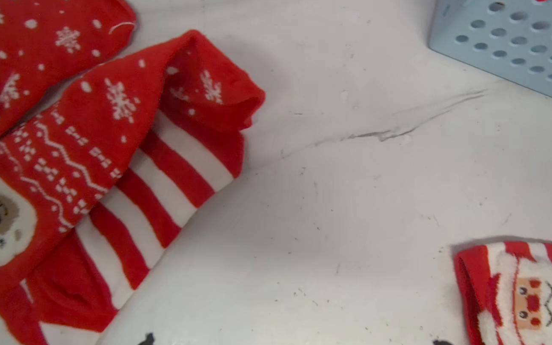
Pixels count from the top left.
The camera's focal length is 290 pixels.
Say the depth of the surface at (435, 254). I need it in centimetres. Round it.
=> 20 centimetres or so.
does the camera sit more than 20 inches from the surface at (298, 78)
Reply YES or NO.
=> NO
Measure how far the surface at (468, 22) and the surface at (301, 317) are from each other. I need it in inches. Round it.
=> About 8 inches.
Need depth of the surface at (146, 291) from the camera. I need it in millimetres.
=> Roughly 191 millimetres.
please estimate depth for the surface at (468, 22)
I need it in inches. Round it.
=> The depth is 7 inches.
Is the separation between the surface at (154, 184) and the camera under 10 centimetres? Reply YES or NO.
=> NO
